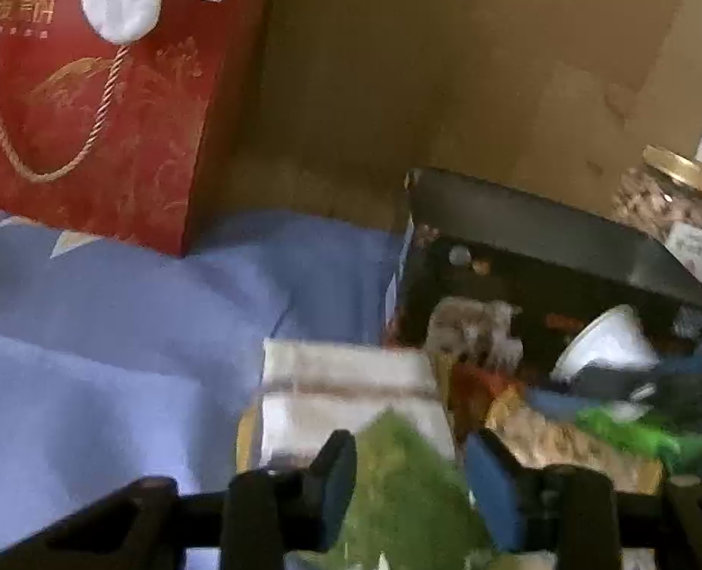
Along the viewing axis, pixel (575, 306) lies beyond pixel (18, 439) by 3.7 inches.
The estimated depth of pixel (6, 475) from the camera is 7.6 inches.
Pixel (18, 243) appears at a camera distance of 12.5 inches.
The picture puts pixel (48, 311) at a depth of 11.0 inches.
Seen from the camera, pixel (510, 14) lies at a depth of 16.0 inches.
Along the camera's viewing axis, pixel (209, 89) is 12.5 inches out.
